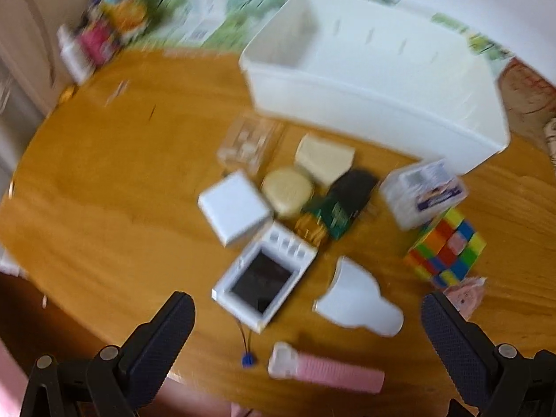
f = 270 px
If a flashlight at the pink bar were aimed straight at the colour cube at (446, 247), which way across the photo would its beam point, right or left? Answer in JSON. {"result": "right"}
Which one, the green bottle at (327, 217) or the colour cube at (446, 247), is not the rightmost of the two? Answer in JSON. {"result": "the green bottle"}
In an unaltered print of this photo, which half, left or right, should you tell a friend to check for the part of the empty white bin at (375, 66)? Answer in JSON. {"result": "right"}
